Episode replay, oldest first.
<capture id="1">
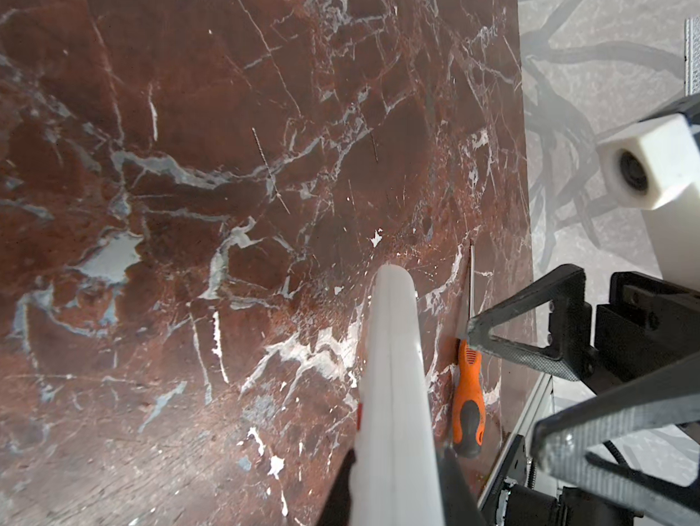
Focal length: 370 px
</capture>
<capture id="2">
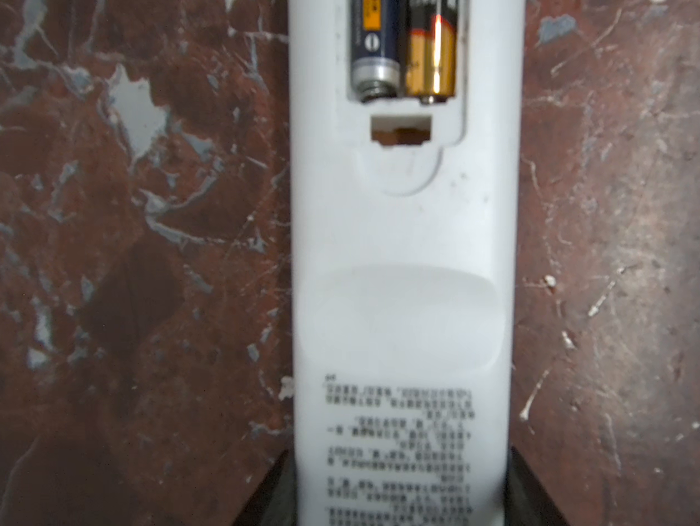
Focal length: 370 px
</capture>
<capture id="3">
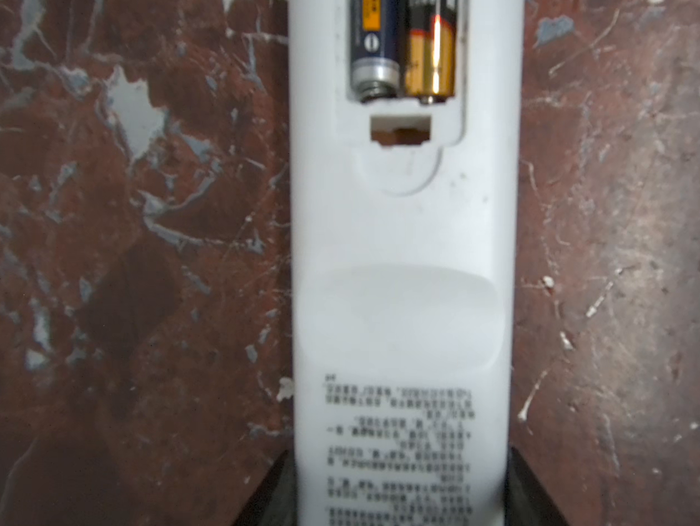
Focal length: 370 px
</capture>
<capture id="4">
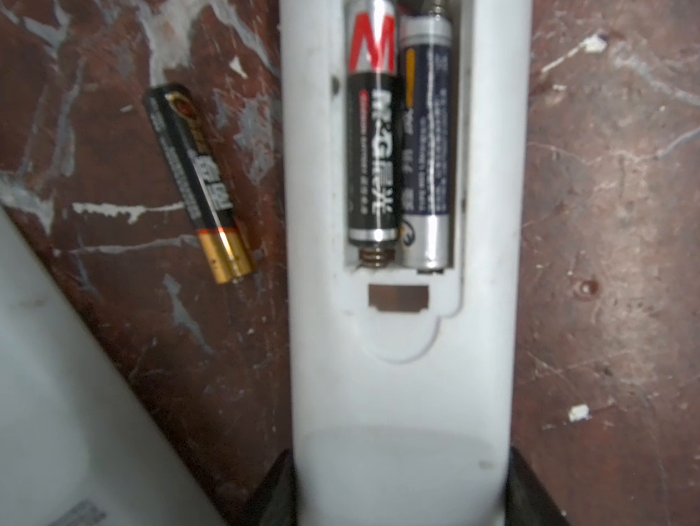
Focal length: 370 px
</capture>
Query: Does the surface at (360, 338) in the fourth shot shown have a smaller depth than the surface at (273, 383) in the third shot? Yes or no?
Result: Yes.
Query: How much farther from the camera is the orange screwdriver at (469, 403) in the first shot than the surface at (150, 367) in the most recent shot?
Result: 0.23 metres.
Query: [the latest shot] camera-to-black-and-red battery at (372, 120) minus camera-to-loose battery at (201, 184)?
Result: Around -0.02 metres.
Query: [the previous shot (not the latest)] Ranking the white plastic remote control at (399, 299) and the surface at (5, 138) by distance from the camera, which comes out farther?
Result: The surface at (5, 138).
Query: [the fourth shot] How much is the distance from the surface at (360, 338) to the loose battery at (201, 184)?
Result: Around 0.05 metres.
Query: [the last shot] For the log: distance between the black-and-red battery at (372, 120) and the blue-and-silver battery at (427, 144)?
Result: Around 0.01 metres.
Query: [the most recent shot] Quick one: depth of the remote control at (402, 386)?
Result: Around 0.07 metres.
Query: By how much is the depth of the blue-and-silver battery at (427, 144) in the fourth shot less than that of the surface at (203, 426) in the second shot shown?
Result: 0.04 metres.
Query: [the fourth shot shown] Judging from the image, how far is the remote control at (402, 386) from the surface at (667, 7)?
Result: Around 0.09 metres.
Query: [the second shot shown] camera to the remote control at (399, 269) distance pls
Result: Around 0.07 metres.
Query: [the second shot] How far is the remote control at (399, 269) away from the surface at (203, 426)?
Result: Around 0.07 metres.
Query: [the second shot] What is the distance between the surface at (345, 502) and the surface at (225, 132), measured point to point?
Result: Around 0.09 metres.
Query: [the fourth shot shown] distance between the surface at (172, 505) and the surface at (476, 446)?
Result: Around 0.08 metres.
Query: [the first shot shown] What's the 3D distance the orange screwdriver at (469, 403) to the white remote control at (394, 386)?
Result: Around 0.29 metres.
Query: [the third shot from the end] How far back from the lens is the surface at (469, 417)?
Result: Around 0.08 metres.
